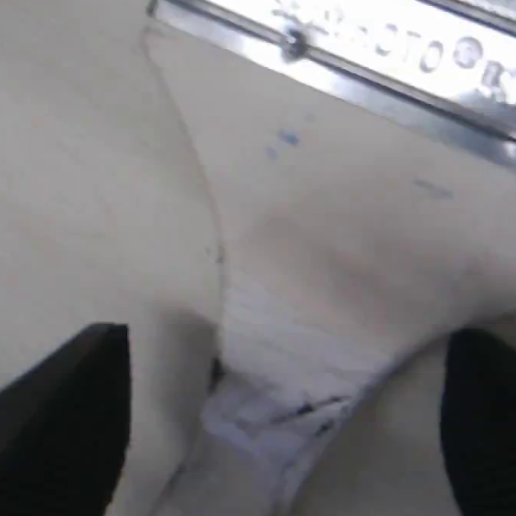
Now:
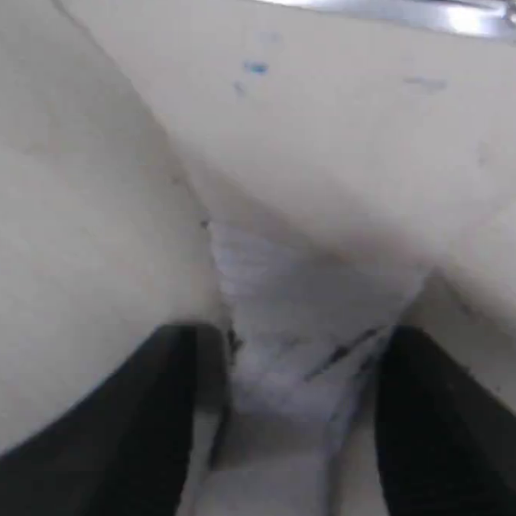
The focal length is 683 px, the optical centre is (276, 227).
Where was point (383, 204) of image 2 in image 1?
[380, 270]
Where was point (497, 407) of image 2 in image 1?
on the gripper
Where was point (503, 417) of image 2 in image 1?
on the gripper
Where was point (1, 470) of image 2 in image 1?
on the gripper
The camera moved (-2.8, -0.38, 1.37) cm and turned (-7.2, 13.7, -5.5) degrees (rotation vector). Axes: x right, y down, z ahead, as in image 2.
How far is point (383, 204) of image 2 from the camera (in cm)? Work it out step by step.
Same point in image 1: (380, 270)
Lens distortion: small
With the camera's turn undone = (380, 270) rotated by (7.2, -13.7, 5.5) degrees = (215, 186)
Disparity in x = 215 - 383 = -168 px
Pixels from centre = 215 - 276 = -61 px
Depth = (focal length * move right - pixels from centre * move ahead) / disparity = (683 * (-2.8) - (-61) * 1.37) / (-168) = (-1912.4 - (-83.57)) / (-168) = -1828.83 / (-168) = 10.9 cm
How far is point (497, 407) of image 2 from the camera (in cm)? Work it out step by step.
Same point in image 1: it moves with the camera, so can't triangulate
Depth ~ 8.9 cm
